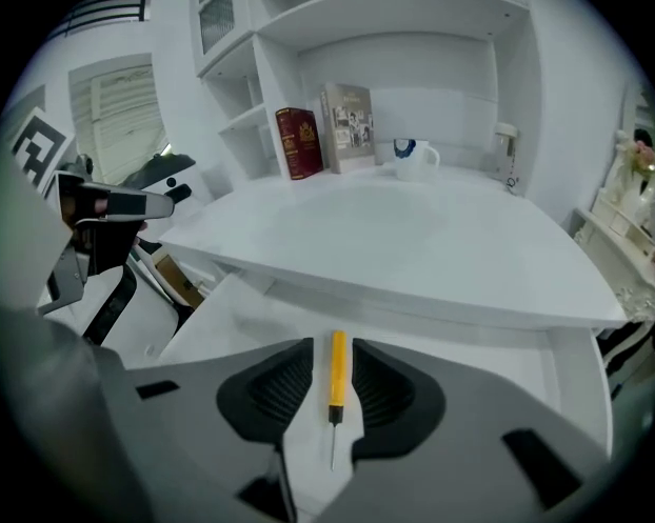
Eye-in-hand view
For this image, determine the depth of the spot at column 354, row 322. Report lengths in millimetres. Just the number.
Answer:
230
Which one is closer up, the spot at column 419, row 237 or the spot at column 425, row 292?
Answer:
spot at column 425, row 292
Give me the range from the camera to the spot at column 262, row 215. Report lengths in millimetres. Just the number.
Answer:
280
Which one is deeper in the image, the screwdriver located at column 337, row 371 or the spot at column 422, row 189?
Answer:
spot at column 422, row 189
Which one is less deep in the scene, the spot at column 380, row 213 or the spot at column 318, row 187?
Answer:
spot at column 380, row 213
